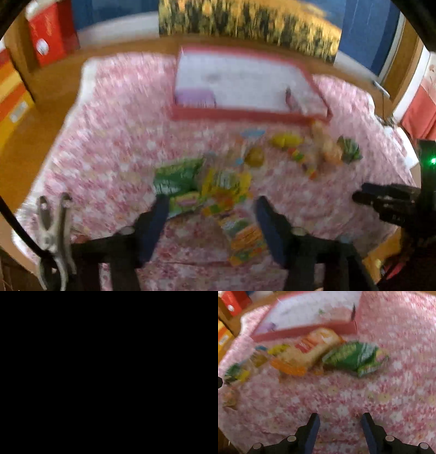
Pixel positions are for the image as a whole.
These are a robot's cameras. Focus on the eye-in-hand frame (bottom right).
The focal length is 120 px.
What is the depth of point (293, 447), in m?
0.07
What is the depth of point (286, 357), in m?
0.14
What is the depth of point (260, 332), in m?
0.24
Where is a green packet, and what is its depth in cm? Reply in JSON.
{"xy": [354, 357], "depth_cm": 12.8}
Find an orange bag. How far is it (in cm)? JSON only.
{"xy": [309, 348], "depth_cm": 14.1}
